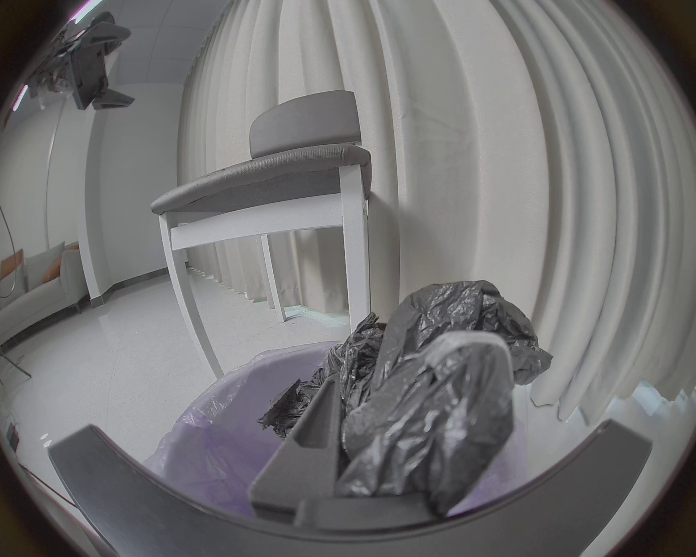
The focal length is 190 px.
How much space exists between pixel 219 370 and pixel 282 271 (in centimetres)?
45.7

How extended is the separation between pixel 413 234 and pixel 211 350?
1.533 feet

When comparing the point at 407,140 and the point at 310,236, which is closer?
the point at 407,140

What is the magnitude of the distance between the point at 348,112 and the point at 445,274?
1.761 ft

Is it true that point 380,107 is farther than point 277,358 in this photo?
Yes

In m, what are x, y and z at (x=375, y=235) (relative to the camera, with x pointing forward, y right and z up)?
(0.451, 0.068, 0.106)

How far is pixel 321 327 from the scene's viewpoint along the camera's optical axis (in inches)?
25.77

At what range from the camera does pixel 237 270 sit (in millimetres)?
957

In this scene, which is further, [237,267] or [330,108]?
[237,267]

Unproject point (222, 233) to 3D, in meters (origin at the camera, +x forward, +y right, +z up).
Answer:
(0.232, -0.178, 0.064)

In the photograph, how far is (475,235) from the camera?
1.026 ft

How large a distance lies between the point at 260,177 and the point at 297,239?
1.707 feet

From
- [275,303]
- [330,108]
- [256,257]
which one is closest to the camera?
[330,108]

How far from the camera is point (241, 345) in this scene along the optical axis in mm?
561

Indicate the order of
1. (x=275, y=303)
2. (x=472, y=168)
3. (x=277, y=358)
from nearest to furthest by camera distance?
(x=277, y=358) < (x=472, y=168) < (x=275, y=303)

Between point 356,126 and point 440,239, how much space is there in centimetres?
42.9

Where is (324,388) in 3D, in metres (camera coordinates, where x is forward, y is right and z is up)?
(0.075, -0.010, -0.048)

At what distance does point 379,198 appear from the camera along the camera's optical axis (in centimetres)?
41.1

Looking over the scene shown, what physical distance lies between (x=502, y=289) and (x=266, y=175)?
39.6 cm

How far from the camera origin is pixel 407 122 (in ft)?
0.814

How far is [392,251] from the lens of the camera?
44.2 centimetres

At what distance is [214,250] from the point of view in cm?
121.2

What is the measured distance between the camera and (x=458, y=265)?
332mm
